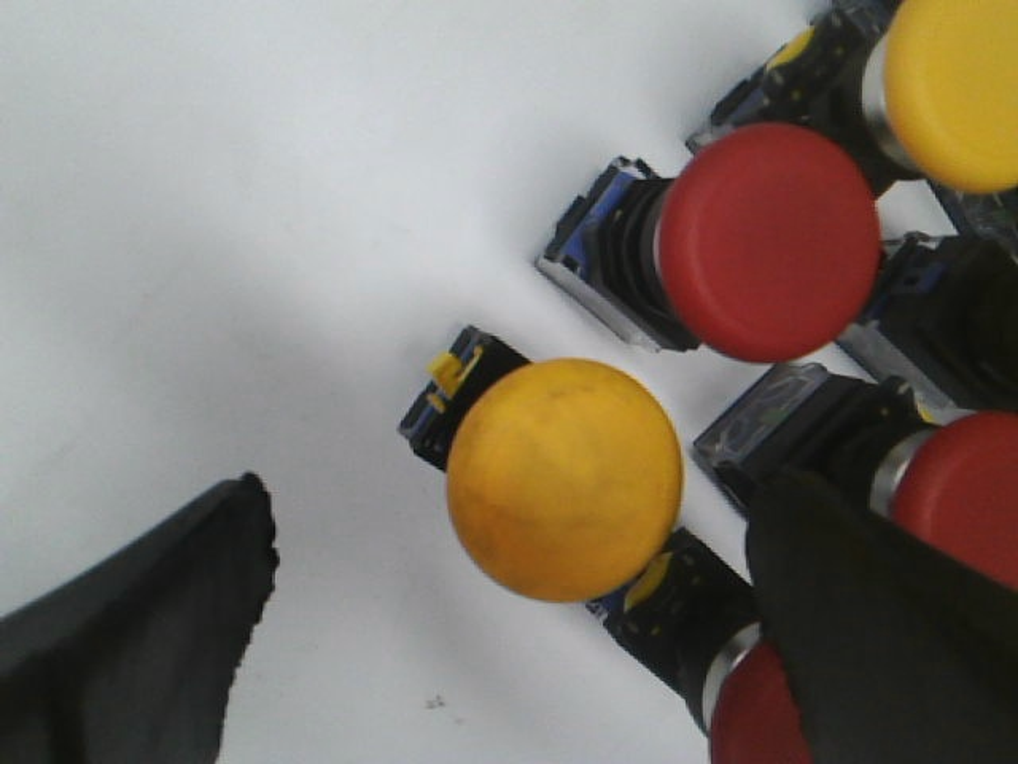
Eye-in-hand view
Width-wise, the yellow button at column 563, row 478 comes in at 0.038 m.
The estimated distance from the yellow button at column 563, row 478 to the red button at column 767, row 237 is 0.050 m.
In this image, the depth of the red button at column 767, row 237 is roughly 0.124 m.
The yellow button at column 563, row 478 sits 0.119 m from the camera.
